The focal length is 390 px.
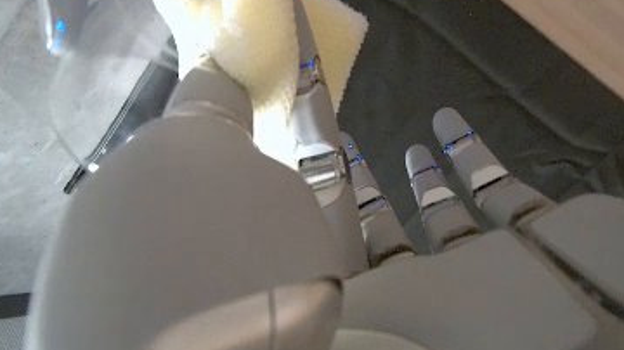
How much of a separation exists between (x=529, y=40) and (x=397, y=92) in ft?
0.56

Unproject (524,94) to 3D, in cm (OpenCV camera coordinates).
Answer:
(25.3, -8.8, 43.6)

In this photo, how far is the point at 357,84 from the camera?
0.57 meters

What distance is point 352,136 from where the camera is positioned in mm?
556

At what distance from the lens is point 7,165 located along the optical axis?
1.02m

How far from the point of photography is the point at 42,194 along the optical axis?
1.14 metres

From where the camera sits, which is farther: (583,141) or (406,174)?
(406,174)

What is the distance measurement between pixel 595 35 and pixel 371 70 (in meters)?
0.28

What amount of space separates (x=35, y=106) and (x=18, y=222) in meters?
0.39

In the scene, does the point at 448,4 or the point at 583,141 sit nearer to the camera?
the point at 583,141

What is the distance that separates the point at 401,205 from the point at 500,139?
0.462 ft

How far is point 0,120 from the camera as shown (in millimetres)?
934

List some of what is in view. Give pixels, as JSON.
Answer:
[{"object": "sponge", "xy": [255, 0]}]

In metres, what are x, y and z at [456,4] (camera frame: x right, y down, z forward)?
(0.196, -0.212, 0.498)

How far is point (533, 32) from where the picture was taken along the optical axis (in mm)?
443

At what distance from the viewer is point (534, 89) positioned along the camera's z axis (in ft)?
1.42

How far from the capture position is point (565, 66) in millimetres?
419
